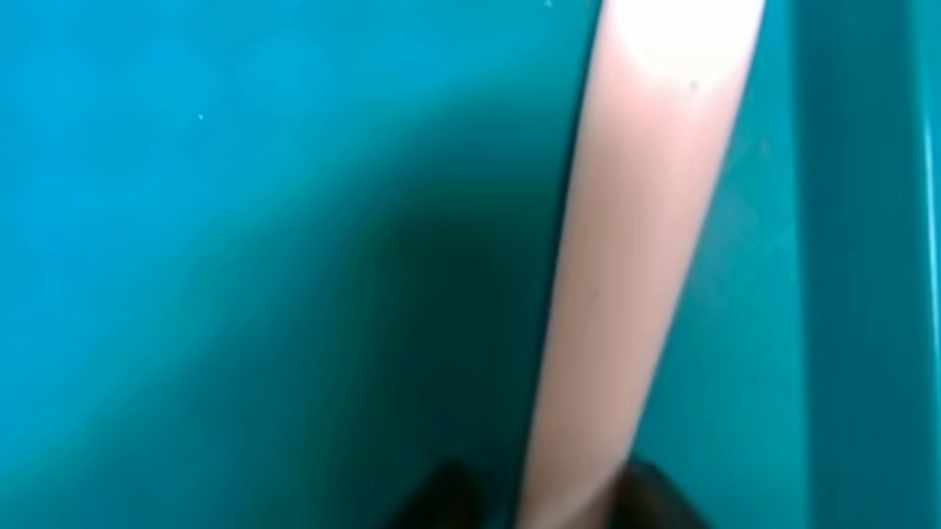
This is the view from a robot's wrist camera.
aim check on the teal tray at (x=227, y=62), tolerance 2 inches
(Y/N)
N.
